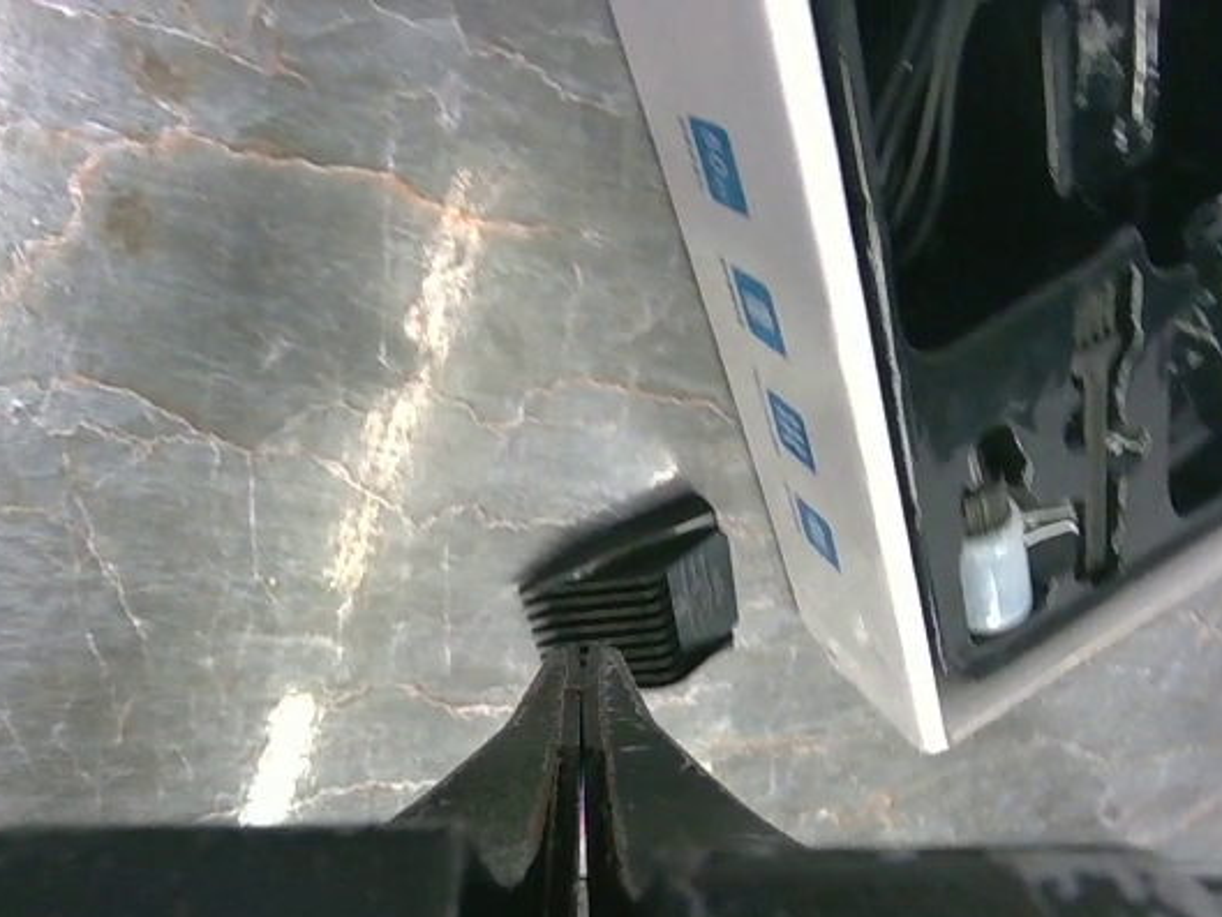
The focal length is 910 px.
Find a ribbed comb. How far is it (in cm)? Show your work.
Pixel: (638, 597)
Endpoints: (537, 645), (729, 555)
Size in the image = √((729 − 537)² + (645 − 555)²) = 212 px
True size ≈ 5.5 cm
Distance from the camera = focal length × true size ÷ size in the image = 910 × 5.5 ÷ 212 = 23.6 cm
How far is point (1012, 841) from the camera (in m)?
0.41
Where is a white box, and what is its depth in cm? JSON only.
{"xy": [765, 347], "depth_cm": 18.1}
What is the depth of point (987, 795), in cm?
37.4
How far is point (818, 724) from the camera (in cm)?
30.3
